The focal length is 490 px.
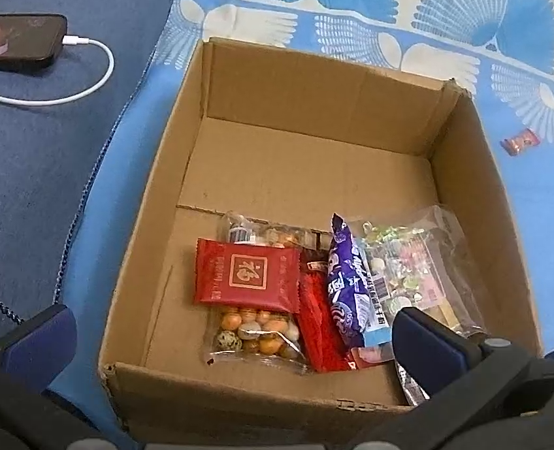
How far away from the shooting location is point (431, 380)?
115mm

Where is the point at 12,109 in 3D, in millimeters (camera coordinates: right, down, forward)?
(-202, -87, 326)

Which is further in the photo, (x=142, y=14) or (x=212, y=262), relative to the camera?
(x=142, y=14)

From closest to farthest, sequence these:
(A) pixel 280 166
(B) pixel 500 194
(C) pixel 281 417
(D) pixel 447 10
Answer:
(C) pixel 281 417, (B) pixel 500 194, (A) pixel 280 166, (D) pixel 447 10

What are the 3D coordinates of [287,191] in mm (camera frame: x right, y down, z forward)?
(11, -33, 479)

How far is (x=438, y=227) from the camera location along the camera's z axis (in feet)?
1.436

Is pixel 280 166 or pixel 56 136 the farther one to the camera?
pixel 280 166

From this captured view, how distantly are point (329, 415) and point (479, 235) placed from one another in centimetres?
23.0

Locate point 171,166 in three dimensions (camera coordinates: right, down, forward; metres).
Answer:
(-0.087, -0.048, 0.393)

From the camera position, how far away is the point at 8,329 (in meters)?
0.291

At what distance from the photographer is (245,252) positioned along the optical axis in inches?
14.98

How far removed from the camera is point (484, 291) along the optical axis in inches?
14.88

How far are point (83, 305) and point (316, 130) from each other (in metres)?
0.304

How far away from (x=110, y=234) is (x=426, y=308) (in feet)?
0.945

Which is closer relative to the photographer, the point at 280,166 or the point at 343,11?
the point at 280,166

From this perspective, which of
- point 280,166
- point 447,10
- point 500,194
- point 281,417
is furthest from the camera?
point 447,10

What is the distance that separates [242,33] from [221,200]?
0.305 m

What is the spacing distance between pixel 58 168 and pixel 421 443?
1.196 ft

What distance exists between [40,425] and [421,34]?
0.735 metres

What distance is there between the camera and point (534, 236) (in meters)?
0.525

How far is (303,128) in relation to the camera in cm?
52.7

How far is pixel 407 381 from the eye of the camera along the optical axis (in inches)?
14.15

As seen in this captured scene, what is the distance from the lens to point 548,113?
2.244 ft
